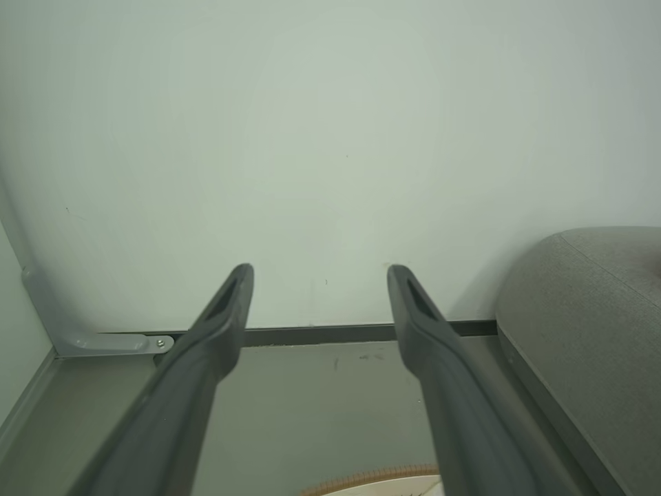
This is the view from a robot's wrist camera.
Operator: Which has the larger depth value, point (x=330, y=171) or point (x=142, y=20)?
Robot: Point (x=330, y=171)
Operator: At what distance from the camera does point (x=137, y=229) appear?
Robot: Approx. 542 millimeters
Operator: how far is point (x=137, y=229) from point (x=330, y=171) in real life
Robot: Approx. 333 millimeters
